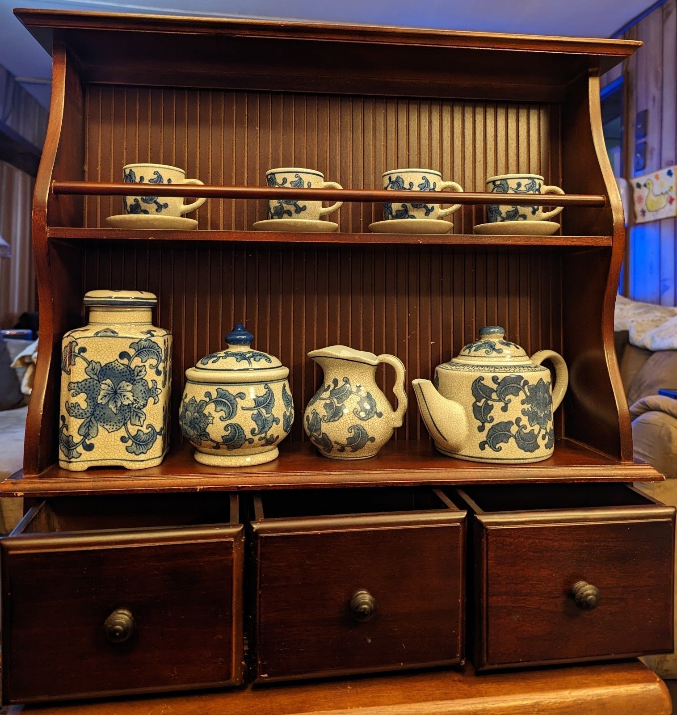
Input: need width of the ceramic tea canister at pixel [115, 384]
[A] 8 cm
[B] 14 cm
Output: A
Input: I'm about to grab the ceramic teapot at pixel [493, 402]. How wide is it?
[A] 11 cm
[B] 5 cm
[C] 23 cm
[D] 2 cm
Output: A
Input: Figure out the length of the ceramic tea canister at pixel [115, 384].
[A] 6 cm
[B] 13 cm
[C] 28 cm
[D] 3 cm
Output: B
Input: Checking: how far is the white saucer at pixel [151, 221] from the sugar bowl lid at pixel [237, 363]?
[A] 7 cm
[B] 40 cm
[C] 22 cm
[D] 12 cm
Output: D
